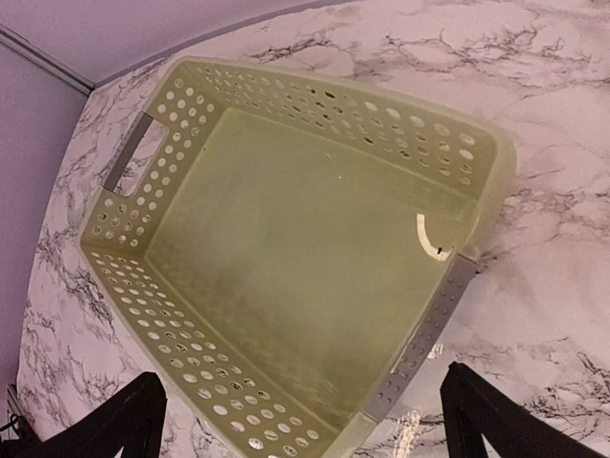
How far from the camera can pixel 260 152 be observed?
298 mm

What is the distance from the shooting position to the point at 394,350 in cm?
20.2

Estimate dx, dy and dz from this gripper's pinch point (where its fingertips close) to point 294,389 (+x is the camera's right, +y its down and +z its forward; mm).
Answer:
(-5, 70, 130)

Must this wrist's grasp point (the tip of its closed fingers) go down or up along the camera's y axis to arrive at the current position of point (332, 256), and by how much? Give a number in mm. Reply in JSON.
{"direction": "up", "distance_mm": 29}

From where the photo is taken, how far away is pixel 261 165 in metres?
0.294

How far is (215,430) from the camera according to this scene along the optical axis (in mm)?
150

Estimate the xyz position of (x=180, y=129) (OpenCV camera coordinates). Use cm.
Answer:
(-11.9, -9.8, 30.9)

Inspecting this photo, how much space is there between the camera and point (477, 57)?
0.746 feet

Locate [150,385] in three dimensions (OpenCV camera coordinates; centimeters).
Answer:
(-4.5, 4.8, 8.5)

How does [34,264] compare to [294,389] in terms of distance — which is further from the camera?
[34,264]

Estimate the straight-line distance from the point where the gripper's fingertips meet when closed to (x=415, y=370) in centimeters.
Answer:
5.5

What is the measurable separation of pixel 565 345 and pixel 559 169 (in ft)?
0.395

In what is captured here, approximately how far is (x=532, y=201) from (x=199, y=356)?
25.6cm

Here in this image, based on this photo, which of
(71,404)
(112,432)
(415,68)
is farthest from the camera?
(71,404)

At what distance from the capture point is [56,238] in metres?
0.476

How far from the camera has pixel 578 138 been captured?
0.175 m

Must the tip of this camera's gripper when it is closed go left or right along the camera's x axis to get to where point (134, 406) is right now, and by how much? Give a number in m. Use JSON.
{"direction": "left", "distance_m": 0.047}

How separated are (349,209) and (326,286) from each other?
60 mm

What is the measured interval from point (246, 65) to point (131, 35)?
420 mm

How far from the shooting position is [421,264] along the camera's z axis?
210 mm

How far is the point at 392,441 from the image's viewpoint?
0.183 meters

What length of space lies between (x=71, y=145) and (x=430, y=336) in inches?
27.83

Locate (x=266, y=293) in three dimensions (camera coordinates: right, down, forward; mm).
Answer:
(-25, 53, 257)

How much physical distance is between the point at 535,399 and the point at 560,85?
0.234m

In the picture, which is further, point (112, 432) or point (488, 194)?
point (488, 194)

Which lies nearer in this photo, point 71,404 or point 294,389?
point 294,389

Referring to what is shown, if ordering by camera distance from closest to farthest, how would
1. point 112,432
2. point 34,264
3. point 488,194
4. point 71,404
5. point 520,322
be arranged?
point 112,432, point 488,194, point 520,322, point 71,404, point 34,264
